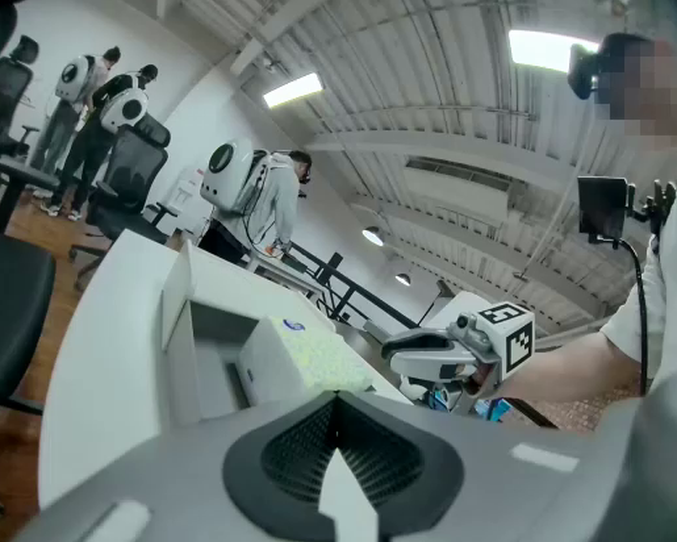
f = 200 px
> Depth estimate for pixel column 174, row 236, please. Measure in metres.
Around 2.574 m.
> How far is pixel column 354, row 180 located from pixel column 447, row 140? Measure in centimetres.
The distance is about 258.5 cm.
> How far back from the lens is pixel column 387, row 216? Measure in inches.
About 169.1 in.
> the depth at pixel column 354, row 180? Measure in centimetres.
About 432.6 cm from the camera.
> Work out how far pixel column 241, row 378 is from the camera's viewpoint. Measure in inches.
Pixel column 241, row 378 sits about 7.5 in away.
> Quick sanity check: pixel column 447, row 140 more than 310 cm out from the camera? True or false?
False.
